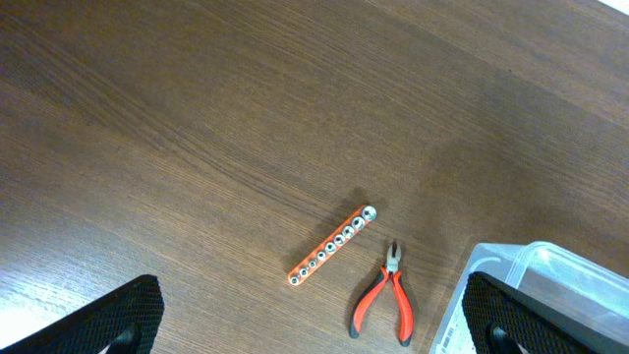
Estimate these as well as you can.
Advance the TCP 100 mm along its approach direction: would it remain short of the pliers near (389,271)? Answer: Yes.
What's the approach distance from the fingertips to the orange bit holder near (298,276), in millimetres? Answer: It's 197 mm.
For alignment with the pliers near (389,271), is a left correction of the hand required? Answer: No.
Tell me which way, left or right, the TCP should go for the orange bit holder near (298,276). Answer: Left, no doubt.
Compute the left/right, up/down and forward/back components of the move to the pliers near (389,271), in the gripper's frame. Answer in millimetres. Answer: Measured from the fingertips in the gripper frame, the pliers near (389,271) lies 83 mm to the right, 178 mm down and 202 mm forward.
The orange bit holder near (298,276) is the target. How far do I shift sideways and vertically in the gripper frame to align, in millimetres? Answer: The gripper should go 19 mm to the left and 180 mm down.
